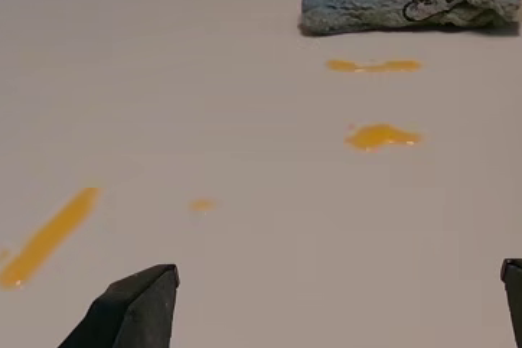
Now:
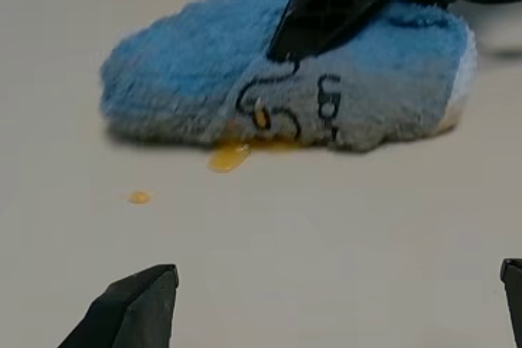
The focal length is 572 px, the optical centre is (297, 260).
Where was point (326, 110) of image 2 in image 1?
moved
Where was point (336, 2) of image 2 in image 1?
moved
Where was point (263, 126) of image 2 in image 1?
moved
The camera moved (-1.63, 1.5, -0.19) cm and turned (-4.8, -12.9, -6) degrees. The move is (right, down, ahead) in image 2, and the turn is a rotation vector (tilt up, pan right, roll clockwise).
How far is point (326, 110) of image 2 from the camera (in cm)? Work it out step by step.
Match in image 1: it moved, so can't triangulate
Depth ≈ 24.1 cm
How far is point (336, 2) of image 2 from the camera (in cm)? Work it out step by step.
Match in image 1: it moved, so can't triangulate
Depth ≈ 23.7 cm
